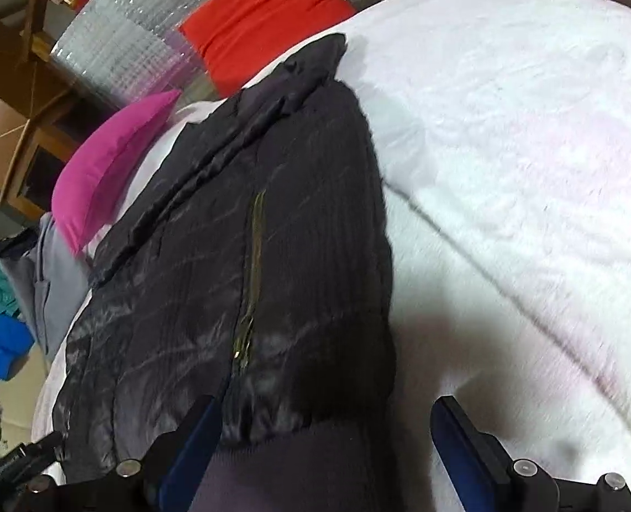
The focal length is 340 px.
**Question:** What's the range from the camera to the surface at <553, 95>? Reply in plain English.
**Answer:** The image puts the surface at <553, 95> at a depth of 15.9 cm.

**Question:** I want the depth gap: how far behind the surface at <555, 351> is the surface at <340, 412>? Reply in plain English.
**Answer:** The range offset of the surface at <340, 412> beyond the surface at <555, 351> is 2.4 cm.

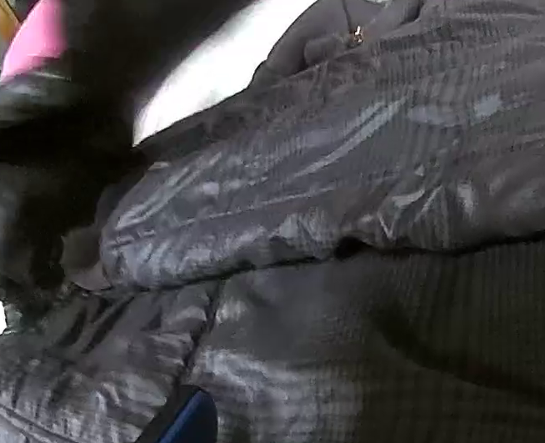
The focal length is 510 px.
**Question:** What's the range from the camera to the surface at <283, 352>? Reply in plain English.
**Answer:** The image puts the surface at <283, 352> at a depth of 13.3 cm.

**Question:** I want the depth gap: how far behind the surface at <436, 342> is the surface at <285, 246>? Reply in plain English.
**Answer:** The range offset of the surface at <285, 246> beyond the surface at <436, 342> is 4.9 cm.

